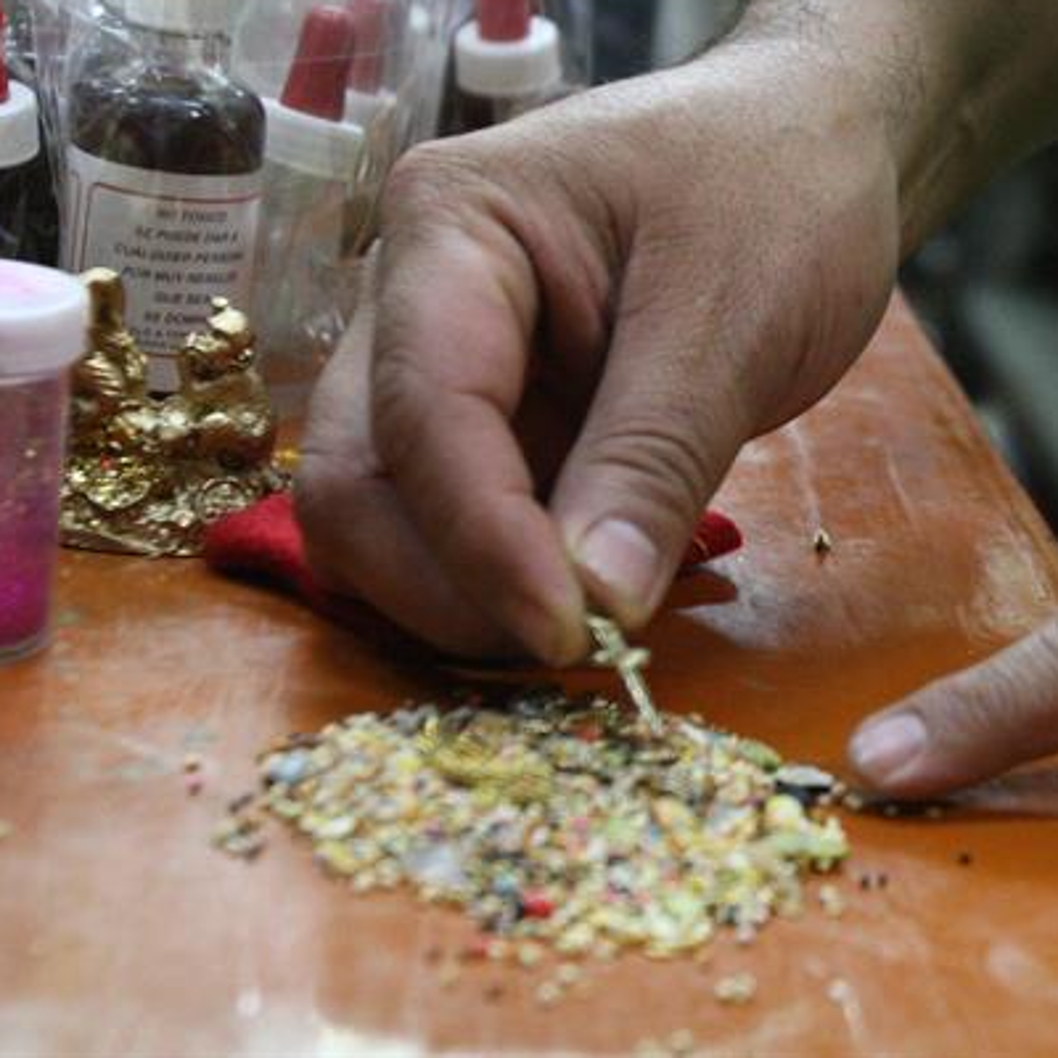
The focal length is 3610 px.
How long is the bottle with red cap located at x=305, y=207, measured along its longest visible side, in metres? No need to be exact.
0.09
